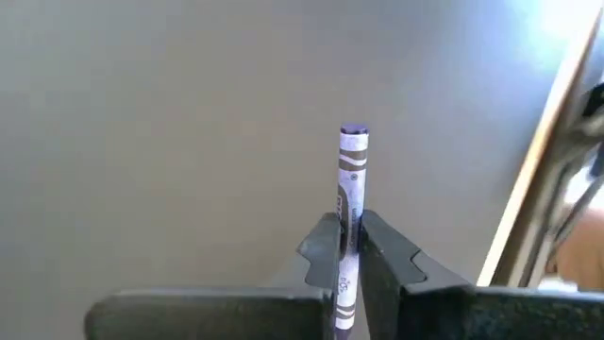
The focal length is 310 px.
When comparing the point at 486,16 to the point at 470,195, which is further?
the point at 486,16

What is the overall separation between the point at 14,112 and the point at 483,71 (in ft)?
1.052

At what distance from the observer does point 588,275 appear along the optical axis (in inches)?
8.44

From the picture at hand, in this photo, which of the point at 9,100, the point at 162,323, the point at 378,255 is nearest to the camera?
the point at 162,323

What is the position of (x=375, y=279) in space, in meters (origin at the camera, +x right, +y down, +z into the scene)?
(0.016, 0.023, 0.067)

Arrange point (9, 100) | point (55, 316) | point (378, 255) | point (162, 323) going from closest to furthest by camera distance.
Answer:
point (162, 323) < point (378, 255) < point (55, 316) < point (9, 100)

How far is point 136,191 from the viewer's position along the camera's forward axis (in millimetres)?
175

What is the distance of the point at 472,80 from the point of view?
0.781 ft

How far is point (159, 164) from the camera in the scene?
181 millimetres

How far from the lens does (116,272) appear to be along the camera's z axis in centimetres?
16.3

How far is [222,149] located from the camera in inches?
7.47

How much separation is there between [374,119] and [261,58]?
0.089m

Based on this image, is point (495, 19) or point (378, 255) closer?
point (378, 255)

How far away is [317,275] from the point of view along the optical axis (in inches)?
2.46

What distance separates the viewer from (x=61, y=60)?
0.186m

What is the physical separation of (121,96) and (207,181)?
76 millimetres

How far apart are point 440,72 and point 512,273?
0.152 meters

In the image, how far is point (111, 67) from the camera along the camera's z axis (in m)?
0.190

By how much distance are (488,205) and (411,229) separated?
0.208 ft

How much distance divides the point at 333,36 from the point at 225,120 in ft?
0.339

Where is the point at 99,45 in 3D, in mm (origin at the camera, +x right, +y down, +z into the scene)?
(-131, -81, 192)

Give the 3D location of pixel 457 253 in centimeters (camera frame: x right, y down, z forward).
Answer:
(10.1, 5.3, 20.1)

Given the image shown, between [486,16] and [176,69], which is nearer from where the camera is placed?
[176,69]
